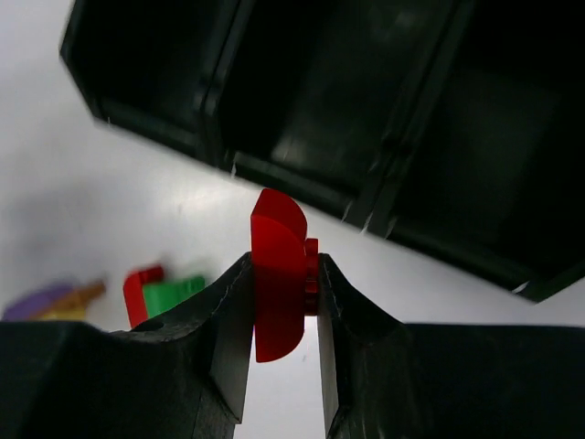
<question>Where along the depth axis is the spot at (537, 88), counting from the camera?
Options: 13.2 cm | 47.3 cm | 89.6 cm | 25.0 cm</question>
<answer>25.0 cm</answer>
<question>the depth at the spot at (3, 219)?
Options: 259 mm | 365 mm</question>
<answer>365 mm</answer>
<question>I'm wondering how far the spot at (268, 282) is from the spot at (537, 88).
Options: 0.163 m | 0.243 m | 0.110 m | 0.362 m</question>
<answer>0.243 m</answer>
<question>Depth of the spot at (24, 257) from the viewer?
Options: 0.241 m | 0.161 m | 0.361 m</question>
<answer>0.361 m</answer>
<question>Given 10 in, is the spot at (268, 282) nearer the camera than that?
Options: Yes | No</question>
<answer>Yes</answer>
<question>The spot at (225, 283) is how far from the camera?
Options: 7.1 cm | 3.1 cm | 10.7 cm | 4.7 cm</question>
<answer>10.7 cm</answer>
